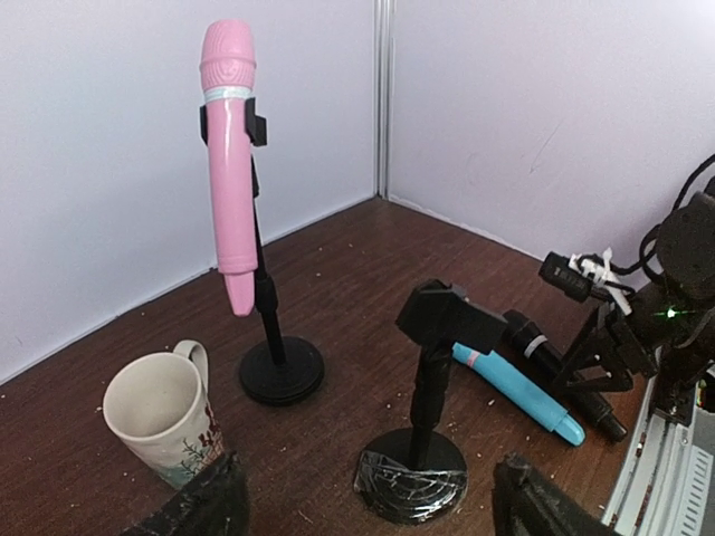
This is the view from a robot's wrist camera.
1. Need to know how much deeper the surface at (280,75) is than the surface at (241,288).
The surface at (280,75) sits 37 cm further back.
2. From the camera, how far is the surface at (475,488)?
I'd estimate 33 cm.
3. I need the actual distance from the surface at (612,70) to the surface at (585,27), not the on-screen one.
9 cm or so.
4. Measure the straight-line distance from the surface at (241,288) to the surface at (475,488).
~30 cm
5. Q: distance between the surface at (172,246) and the surface at (280,75)?
It's about 38 cm.
